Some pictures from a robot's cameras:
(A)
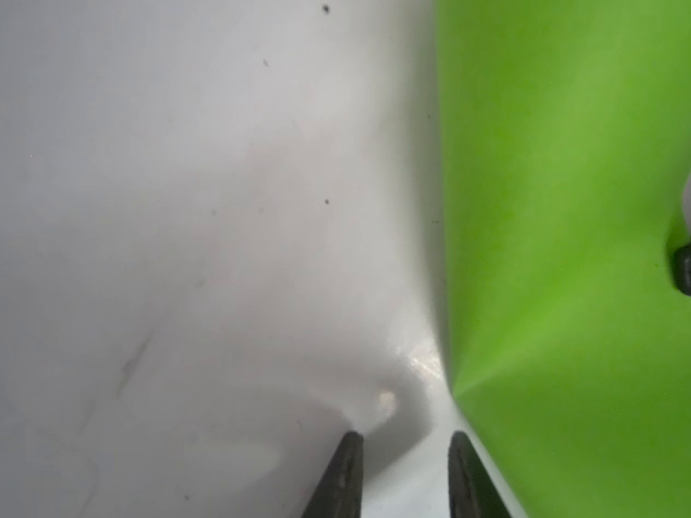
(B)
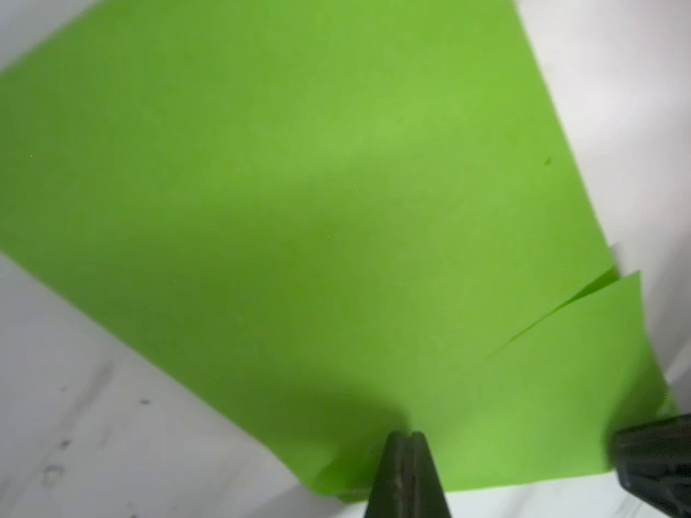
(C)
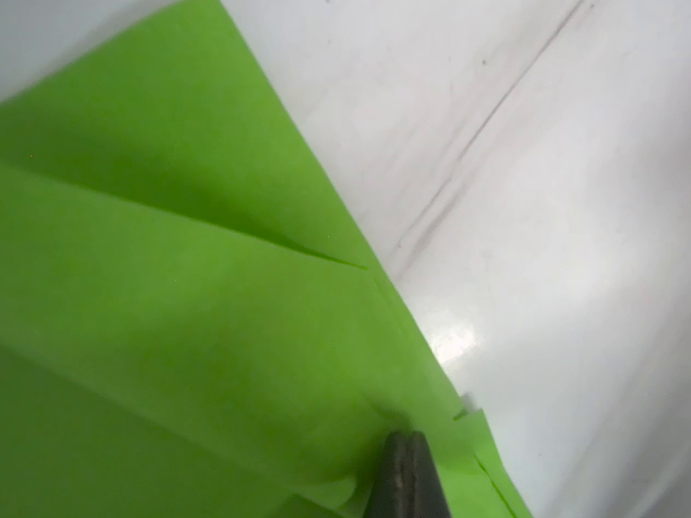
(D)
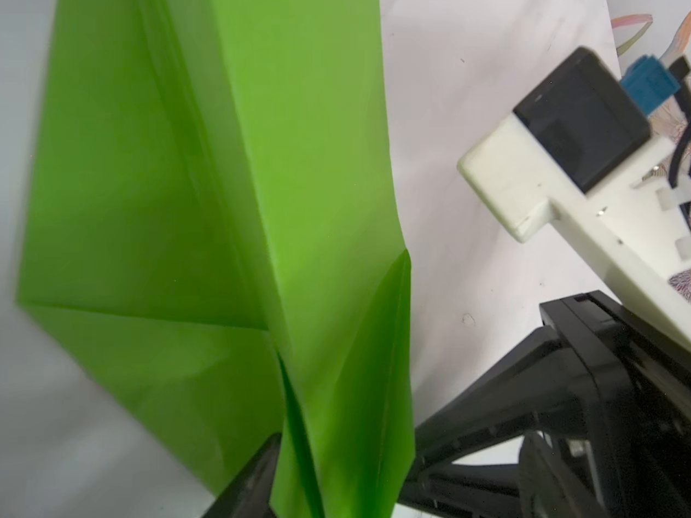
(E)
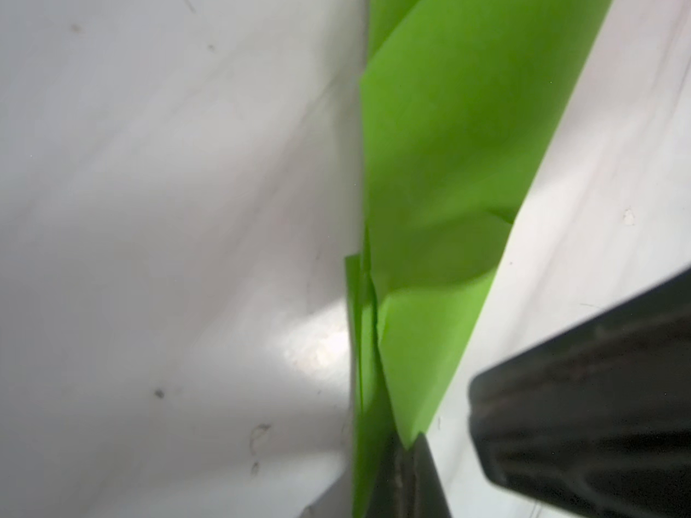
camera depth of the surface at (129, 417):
7 cm.
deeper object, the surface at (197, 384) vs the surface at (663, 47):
The surface at (663, 47).
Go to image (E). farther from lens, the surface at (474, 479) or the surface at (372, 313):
The surface at (474, 479).
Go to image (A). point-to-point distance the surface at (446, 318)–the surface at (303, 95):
6 cm.
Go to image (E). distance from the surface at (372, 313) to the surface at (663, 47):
17 cm.
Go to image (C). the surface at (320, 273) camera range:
8 cm.
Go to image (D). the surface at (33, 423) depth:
10 cm.
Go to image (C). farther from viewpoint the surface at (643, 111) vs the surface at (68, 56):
The surface at (643, 111).
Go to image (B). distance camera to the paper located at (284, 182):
8 cm.
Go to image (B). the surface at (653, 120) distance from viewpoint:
9 cm.
